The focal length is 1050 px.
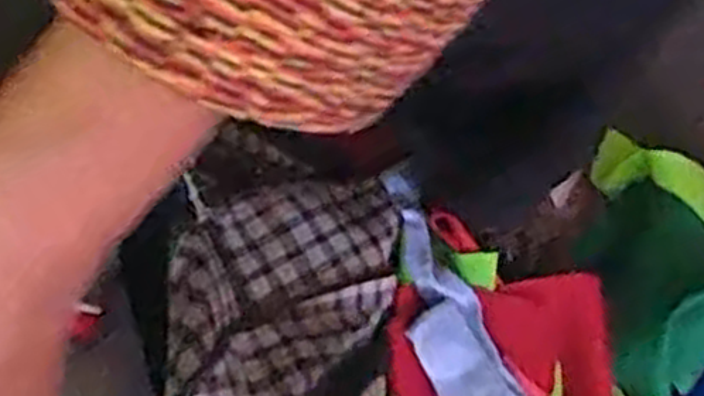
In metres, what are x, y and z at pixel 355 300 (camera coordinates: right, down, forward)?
(0.002, 0.055, 0.568)

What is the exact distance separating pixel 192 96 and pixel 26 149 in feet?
0.107

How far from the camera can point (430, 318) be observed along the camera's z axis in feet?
2.013

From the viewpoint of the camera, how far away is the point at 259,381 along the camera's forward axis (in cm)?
50.9

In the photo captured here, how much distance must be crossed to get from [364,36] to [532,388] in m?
0.435

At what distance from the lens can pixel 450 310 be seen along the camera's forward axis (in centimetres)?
61.0

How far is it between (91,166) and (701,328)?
47.6 centimetres

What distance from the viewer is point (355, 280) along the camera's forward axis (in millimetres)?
574

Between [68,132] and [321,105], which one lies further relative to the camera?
[321,105]

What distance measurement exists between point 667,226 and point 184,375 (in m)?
0.309

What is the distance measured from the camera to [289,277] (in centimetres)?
55.7

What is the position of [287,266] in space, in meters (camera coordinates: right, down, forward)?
(-0.034, 0.036, 0.558)

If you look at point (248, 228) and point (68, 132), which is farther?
point (248, 228)

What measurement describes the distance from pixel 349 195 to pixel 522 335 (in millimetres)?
127

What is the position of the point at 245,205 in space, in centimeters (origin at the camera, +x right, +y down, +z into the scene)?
(-5.7, 0.4, 56.4)

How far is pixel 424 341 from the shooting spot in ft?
2.008

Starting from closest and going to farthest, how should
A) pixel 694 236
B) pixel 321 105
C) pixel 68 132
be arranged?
pixel 68 132, pixel 321 105, pixel 694 236

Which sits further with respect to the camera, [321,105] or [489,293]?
[489,293]

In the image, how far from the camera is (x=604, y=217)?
641mm

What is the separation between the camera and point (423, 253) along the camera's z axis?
620mm

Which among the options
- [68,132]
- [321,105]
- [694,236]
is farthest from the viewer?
[694,236]

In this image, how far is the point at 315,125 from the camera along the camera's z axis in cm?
22.6

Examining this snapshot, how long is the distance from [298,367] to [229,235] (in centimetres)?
7.9
